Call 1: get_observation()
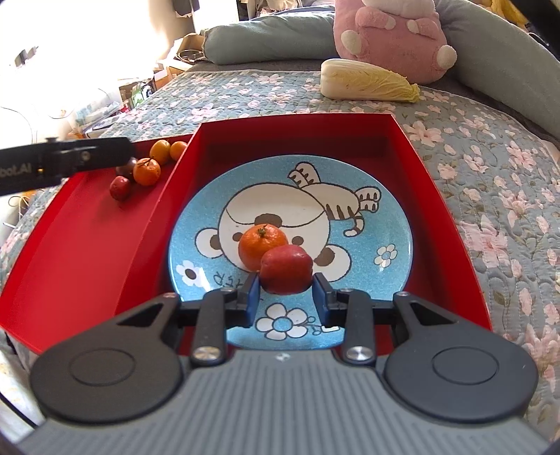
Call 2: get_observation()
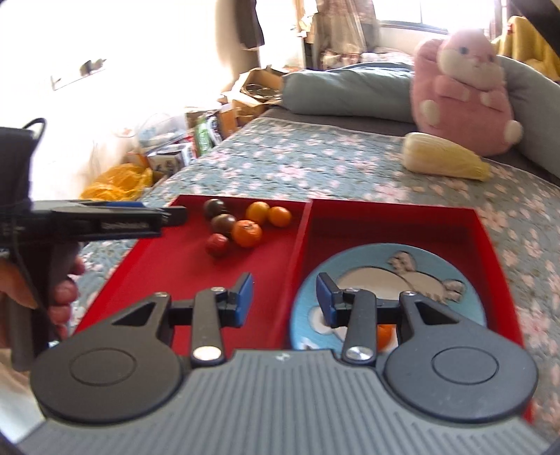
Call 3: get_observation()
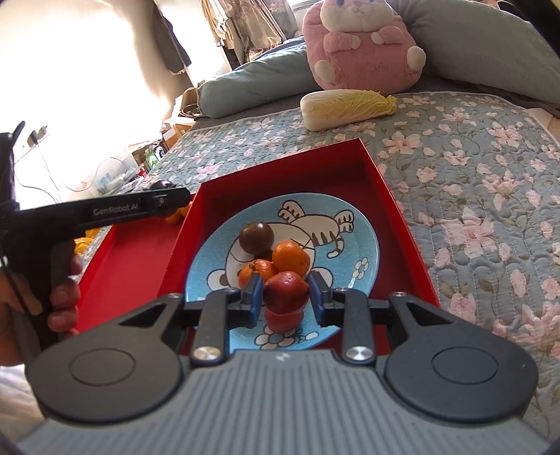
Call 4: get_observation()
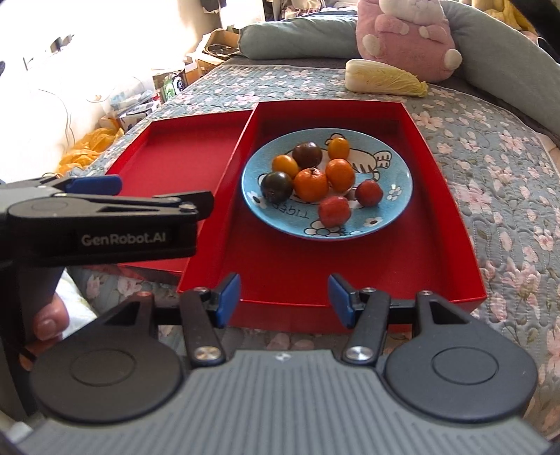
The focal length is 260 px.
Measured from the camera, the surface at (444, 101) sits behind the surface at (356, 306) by 40.7 cm.
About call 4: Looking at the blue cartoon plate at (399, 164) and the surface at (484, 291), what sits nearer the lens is the surface at (484, 291).
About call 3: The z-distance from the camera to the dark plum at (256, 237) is 28.9 cm.
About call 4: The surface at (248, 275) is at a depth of 24.9 cm.
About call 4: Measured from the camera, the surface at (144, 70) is 112.6 cm away.
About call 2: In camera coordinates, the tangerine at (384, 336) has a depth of 20.9 cm.
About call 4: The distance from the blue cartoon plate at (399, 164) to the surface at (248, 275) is 22.5 cm.
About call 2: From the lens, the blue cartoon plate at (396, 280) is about 28.5 cm away.
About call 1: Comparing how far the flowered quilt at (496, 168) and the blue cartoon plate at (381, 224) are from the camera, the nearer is the blue cartoon plate.
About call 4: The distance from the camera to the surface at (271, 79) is 64.7 cm.
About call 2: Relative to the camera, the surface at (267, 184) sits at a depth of 50.2 cm.
